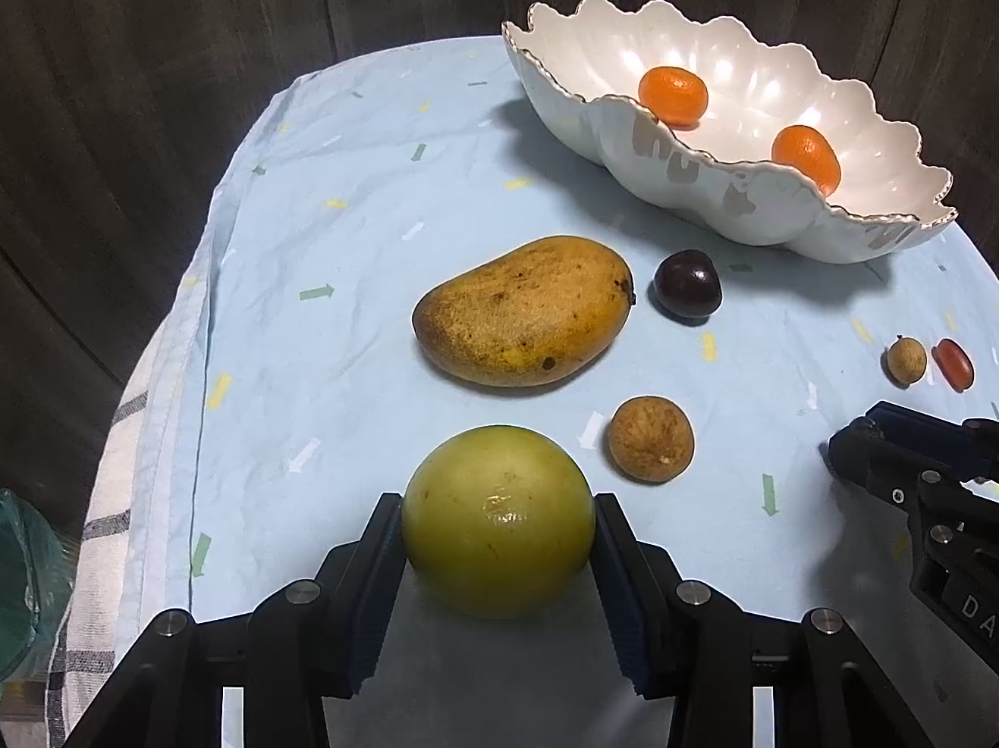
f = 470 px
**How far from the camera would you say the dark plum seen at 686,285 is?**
16.6 cm

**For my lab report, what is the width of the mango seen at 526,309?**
4.6 cm

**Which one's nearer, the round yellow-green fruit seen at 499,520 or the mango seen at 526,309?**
the round yellow-green fruit

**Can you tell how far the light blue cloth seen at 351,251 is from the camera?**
19.3 cm

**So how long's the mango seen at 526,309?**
7.3 cm

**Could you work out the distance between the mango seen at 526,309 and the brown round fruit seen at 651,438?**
5.3 cm

